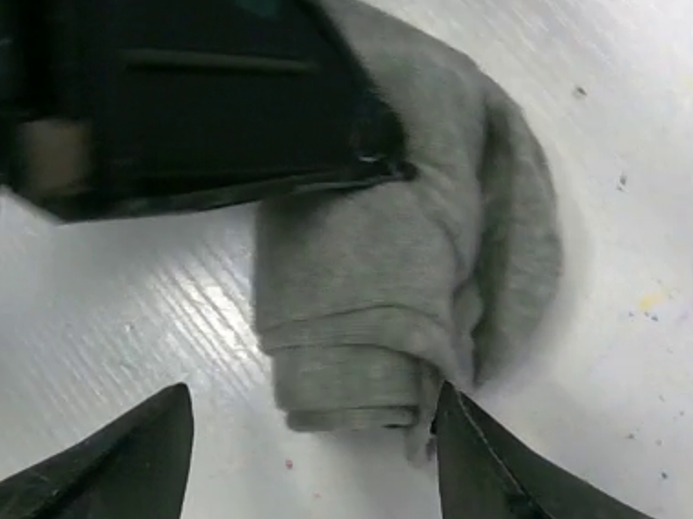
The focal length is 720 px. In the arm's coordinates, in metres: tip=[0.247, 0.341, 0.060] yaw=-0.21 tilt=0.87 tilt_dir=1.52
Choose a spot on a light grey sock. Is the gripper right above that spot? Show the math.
Light grey sock: at (397, 289)
Where the gripper would land: (319, 402)
Offset right in the image: about 0.017 m
Offset up in the image: about 0.024 m
Image right, in the arm's axes = (cos(yaw), sin(yaw)) = (cos(-0.21), sin(-0.21)) = (0.978, -0.208)
Image up, in the arm's axes = (-sin(yaw), cos(yaw)) = (0.208, 0.978)
Move = offset right * image right + offset up * image up = 0.017 * (0.978, -0.208) + 0.024 * (0.208, 0.978) = (0.022, 0.020) m
Target = tip + move = (0.247, 0.341) + (0.022, 0.020) = (0.269, 0.361) m
Length of the move = sqrt(0.022^2 + 0.020^2) = 0.030 m
Lined up (within 0.02 m)? 0.030 >= 0.02, so no
